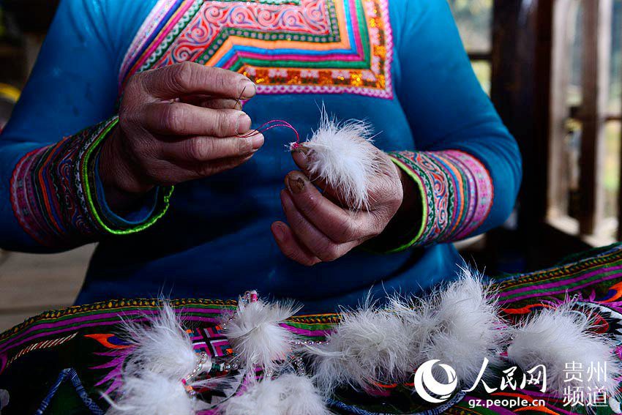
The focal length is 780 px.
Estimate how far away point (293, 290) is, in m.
0.738
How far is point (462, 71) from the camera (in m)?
0.827
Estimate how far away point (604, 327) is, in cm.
59.7
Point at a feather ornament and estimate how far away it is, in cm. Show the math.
Position in the image: (565, 350)
Edge pixels: (514, 327), (619, 377)
Span in pixels = sqrt((619 - 514)^2 + (377 - 327)^2) = 116 px
Actual span ≈ 8.5 cm
Depth = focal length * actual span / span in pixels = 780 * 8.5 / 116 = 57.2 cm
